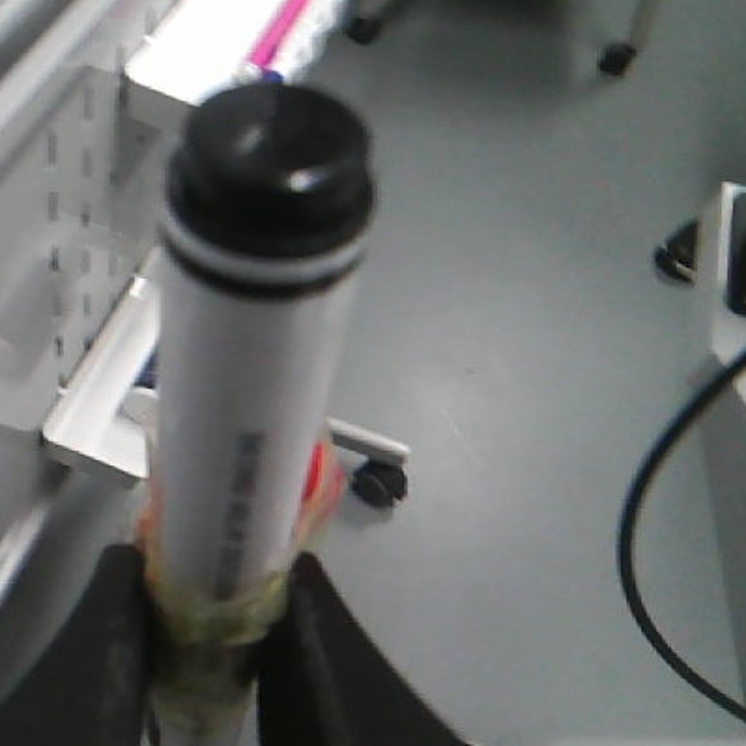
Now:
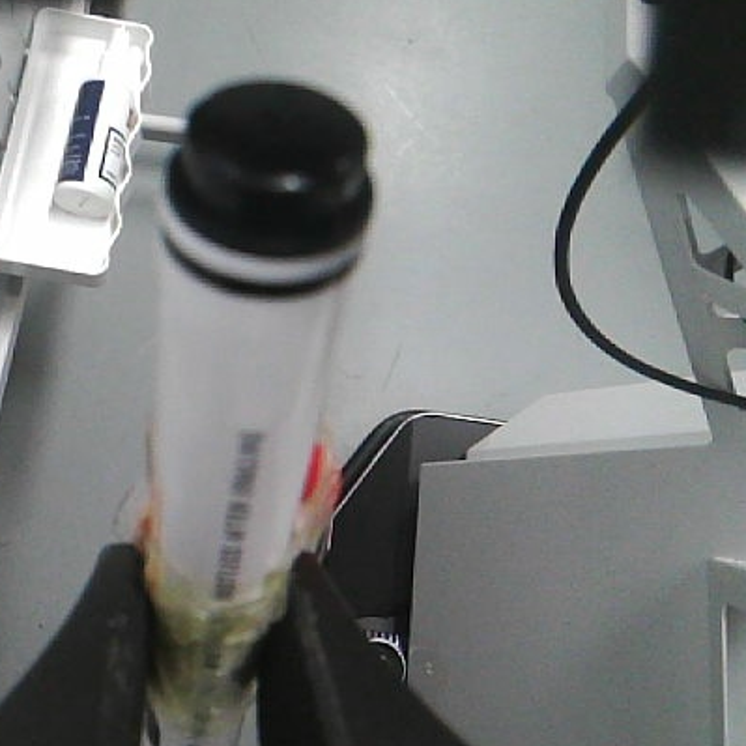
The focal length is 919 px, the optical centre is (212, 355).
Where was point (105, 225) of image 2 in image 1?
hidden
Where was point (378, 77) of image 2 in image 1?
[432, 395]
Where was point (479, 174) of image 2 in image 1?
[519, 506]
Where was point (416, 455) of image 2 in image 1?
out of view
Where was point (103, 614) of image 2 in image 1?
on the gripper
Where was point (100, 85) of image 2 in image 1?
hidden
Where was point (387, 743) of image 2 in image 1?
on the gripper
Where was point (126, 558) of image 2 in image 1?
on the gripper
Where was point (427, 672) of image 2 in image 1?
out of view
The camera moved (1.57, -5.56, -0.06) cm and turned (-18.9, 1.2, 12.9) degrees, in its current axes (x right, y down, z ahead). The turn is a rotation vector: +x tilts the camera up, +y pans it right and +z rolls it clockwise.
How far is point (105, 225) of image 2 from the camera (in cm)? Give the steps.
Same point in image 1: hidden, so can't triangulate
Depth by eye: about 62.6 cm
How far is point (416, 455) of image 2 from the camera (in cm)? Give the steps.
Same point in image 1: out of view, so can't triangulate
Depth by eye: about 93.1 cm
